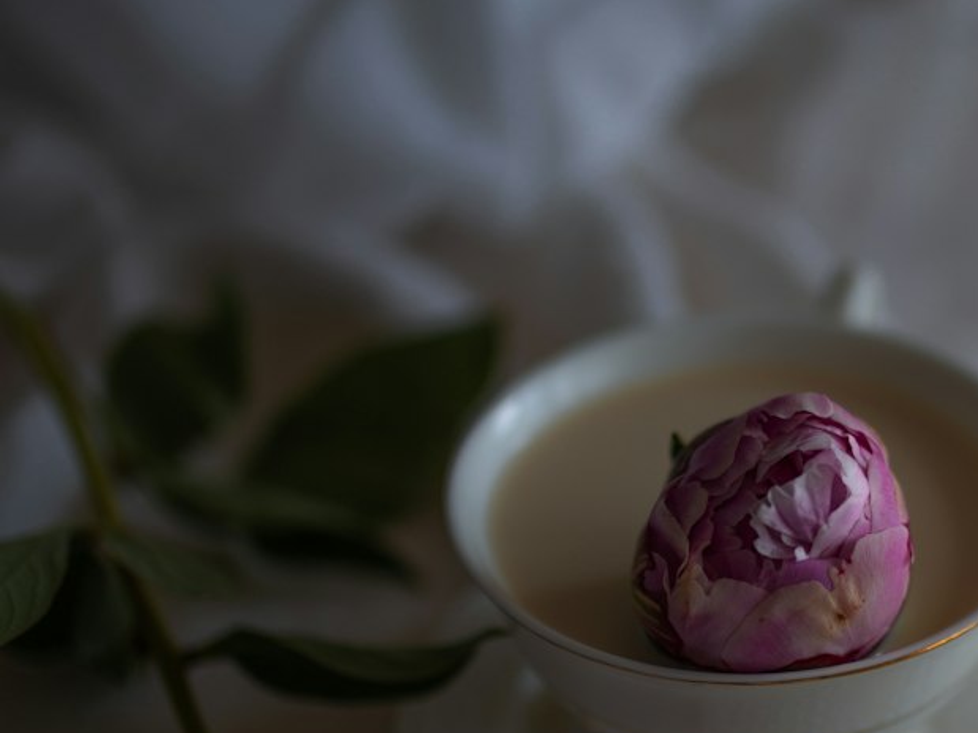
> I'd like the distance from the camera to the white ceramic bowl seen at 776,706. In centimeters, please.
~36.6 centimeters
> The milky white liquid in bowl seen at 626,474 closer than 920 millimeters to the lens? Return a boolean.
True
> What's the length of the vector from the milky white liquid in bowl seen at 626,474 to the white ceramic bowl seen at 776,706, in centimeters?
~7.4 centimeters
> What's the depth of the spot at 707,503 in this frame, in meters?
~0.359 meters
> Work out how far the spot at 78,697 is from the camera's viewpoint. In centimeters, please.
~44.8 centimeters
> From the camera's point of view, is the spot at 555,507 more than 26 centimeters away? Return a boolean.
True
